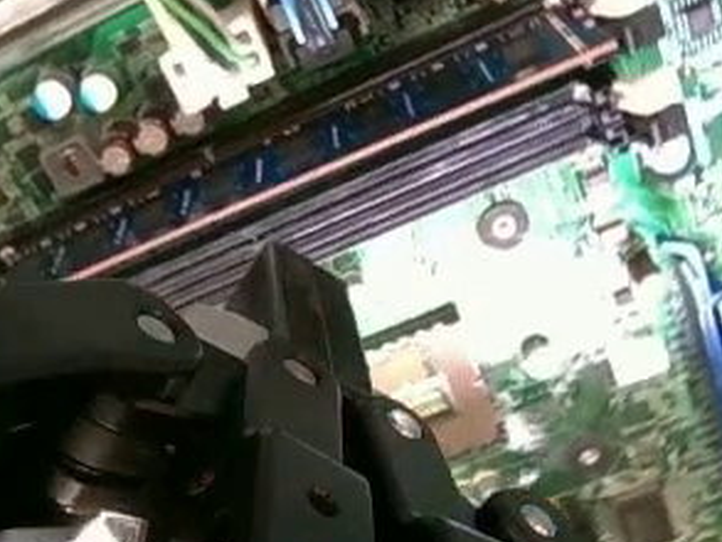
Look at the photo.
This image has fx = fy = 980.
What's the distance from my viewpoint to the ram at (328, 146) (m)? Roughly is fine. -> About 0.19 m
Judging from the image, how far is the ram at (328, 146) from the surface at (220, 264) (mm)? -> About 48 mm
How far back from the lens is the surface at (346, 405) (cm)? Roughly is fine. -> About 13 cm
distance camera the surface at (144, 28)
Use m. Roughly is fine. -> About 0.20 m
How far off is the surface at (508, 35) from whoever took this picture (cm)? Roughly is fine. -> About 20 cm
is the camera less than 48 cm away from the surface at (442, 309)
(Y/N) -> Y
